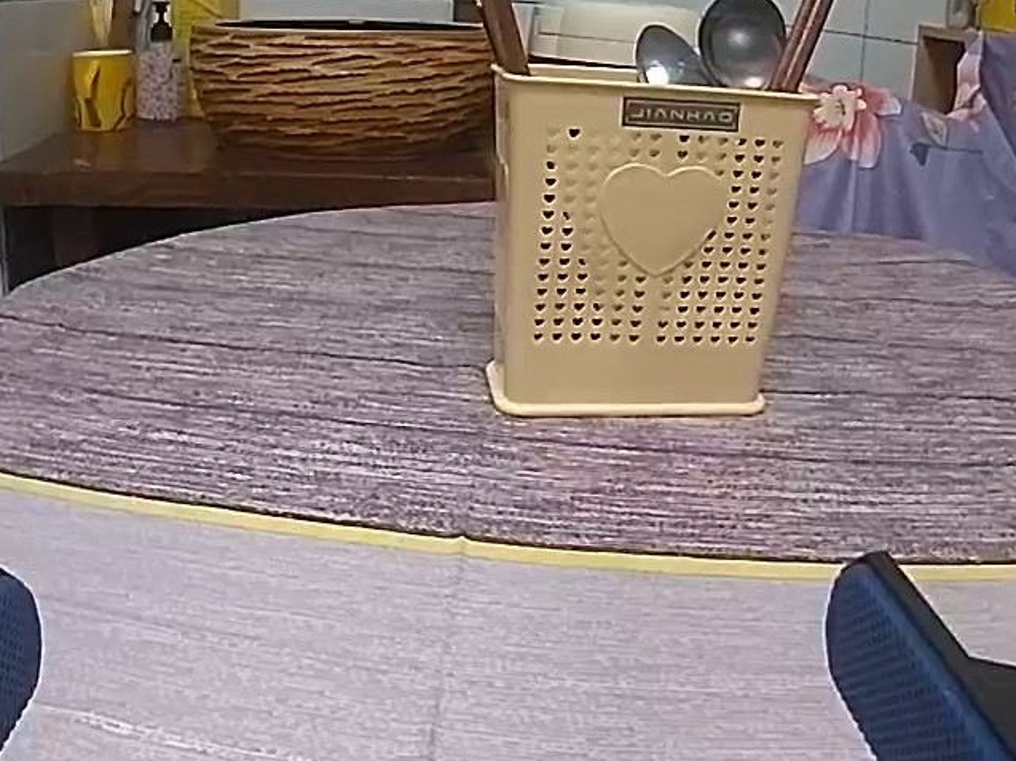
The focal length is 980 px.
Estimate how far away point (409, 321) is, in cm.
56.9
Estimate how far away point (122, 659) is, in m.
0.269
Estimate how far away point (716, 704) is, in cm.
26.0
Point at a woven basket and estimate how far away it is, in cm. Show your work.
Position in the image: (276, 83)
Opposite edges: (341, 23), (341, 153)
Size in pixels = 153 - 23 = 130 px
Physical size: about 14.0 cm
Distance from the camera = focal length * physical size / size in pixels = 980 * 14.0 / 130 = 105.5 cm
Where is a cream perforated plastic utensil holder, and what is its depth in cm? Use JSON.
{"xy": [640, 206], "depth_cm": 42.1}
